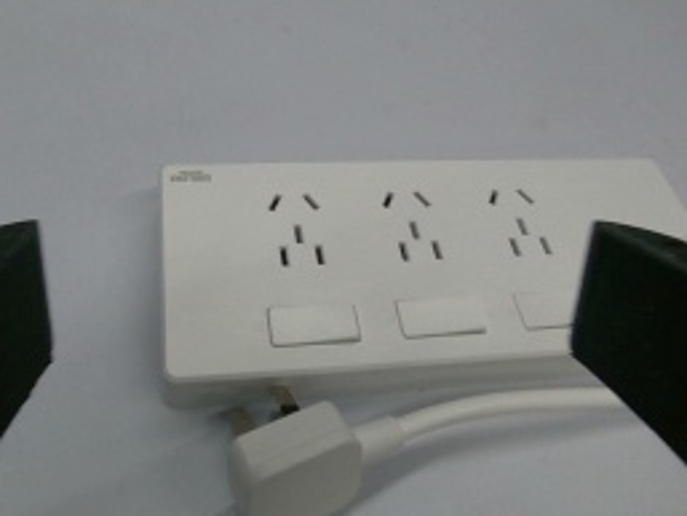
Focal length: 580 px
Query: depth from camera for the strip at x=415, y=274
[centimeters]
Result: The camera is 21.0 centimeters from the strip at x=415, y=274.
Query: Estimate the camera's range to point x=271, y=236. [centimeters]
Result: 20.7 centimeters from the camera.
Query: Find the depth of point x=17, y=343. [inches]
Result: Close to 3.2 inches.
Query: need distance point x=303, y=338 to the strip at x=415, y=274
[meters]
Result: Around 0.049 meters, point to point.
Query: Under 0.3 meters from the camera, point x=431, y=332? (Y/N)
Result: Y
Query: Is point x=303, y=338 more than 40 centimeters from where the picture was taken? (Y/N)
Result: N
